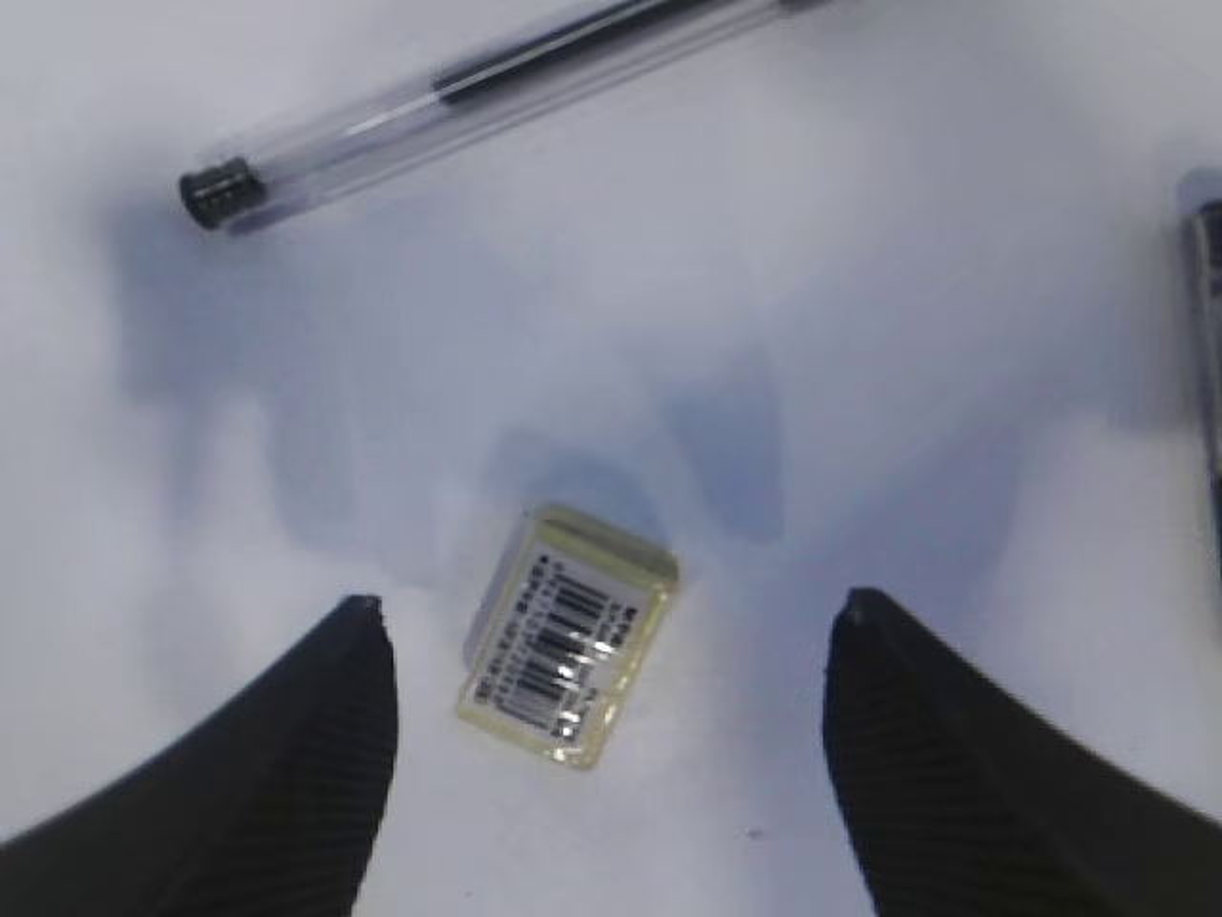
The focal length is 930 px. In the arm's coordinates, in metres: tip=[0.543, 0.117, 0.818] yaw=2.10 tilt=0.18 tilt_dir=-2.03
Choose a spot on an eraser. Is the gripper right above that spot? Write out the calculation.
Eraser: at (566, 635)
Where the gripper would land: (609, 595)
Error right in the picture: about -0.006 m
Error up in the picture: about -0.006 m
Picture right, in the arm's axes = (cos(yaw), sin(yaw)) = (cos(2.10), sin(2.10)) = (-0.505, 0.863)
Picture up, in the arm's axes = (-sin(yaw), cos(yaw)) = (-0.863, -0.505)
Move = error right * picture right + error up * picture up = -0.006 * (-0.505, 0.863) + (-0.006) * (-0.863, -0.505) = (0.008, -0.002) m
Goal = tip + move = (0.543, 0.117) + (0.008, -0.002) = (0.551, 0.115) m
Length of the move = sqrt(0.008^2 + (-0.002)^2) = 0.008 m
Lined up (within 0.02 m)? 0.008 < 0.02, so yes
